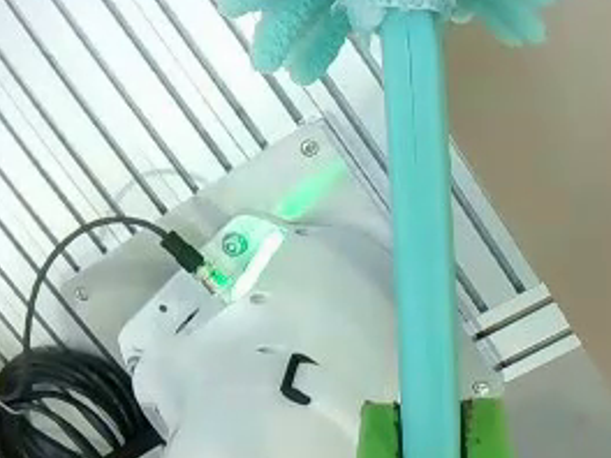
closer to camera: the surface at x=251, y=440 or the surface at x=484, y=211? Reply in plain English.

The surface at x=251, y=440 is in front.

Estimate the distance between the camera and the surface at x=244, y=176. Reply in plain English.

Approximately 0.544 metres.

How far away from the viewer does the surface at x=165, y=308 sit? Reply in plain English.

That's 0.574 metres.

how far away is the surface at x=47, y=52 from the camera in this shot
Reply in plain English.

Its depth is about 0.538 metres.

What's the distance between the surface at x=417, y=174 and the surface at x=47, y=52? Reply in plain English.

0.472 metres

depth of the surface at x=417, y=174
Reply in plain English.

Around 0.122 metres.

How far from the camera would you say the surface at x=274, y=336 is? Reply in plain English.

That's 0.448 metres.

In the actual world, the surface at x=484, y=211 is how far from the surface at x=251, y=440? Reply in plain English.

About 0.235 metres.

